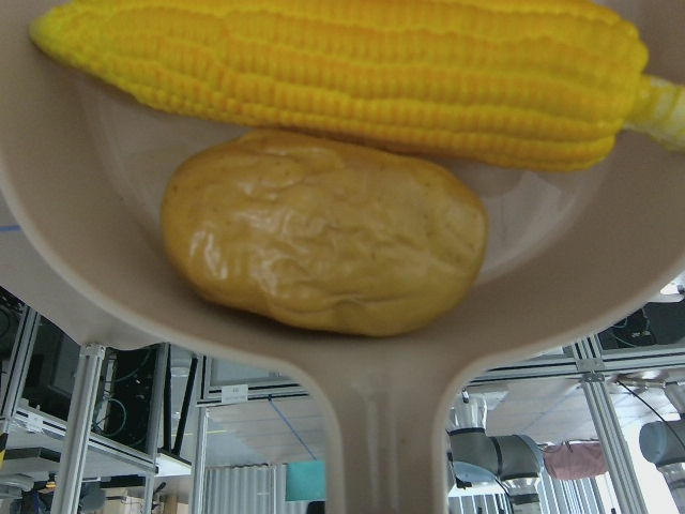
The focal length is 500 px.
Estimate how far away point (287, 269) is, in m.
0.112
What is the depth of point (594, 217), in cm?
15.2
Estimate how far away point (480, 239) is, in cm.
12.1
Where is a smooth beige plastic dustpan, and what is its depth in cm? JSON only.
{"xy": [386, 427], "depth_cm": 9.9}
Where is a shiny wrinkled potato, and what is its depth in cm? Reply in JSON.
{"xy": [320, 229], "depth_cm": 11.1}
